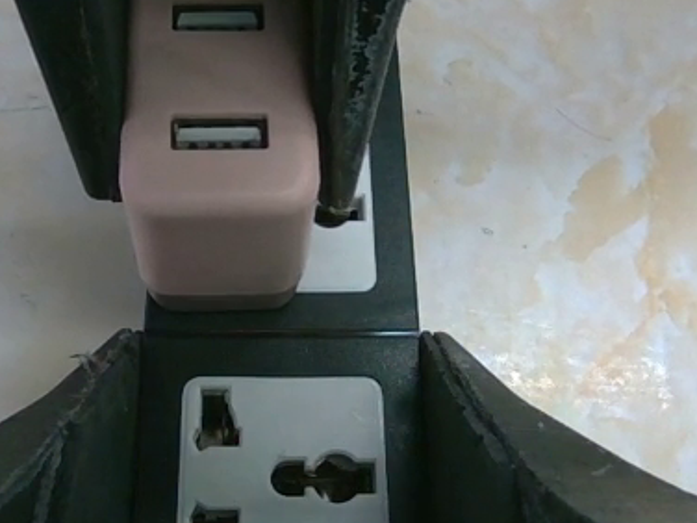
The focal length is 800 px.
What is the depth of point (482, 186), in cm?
18.9
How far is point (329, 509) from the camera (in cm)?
12.8
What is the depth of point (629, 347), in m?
0.17
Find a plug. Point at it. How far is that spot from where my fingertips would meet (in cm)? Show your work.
Where the fingertips would meet: at (283, 355), depth ≈ 14.9 cm
Plug: at (219, 156), depth ≈ 10.1 cm
Ahead = object depth − fingertip depth = 10.1 − 14.9 = -4.8 cm
Right of the fingertips ≈ -0.8 cm
Down from the fingertips ≈ -3.1 cm
Distance = √(ahead² + right² + down²) = √((-4.8)² + (-0.8)² + (-3.1)²) = 5.8 cm
